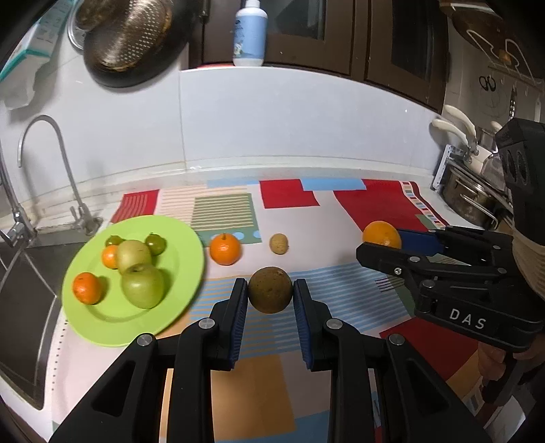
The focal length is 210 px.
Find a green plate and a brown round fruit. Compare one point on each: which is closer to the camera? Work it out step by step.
Green plate: at (112, 322), depth ≈ 16.7 cm
Brown round fruit: at (269, 286), depth ≈ 11.4 cm
Comparison: 11.4 < 16.7
Closer to the camera: brown round fruit
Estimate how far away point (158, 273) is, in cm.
19.6
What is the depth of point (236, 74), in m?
0.294
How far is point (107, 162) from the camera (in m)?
0.332
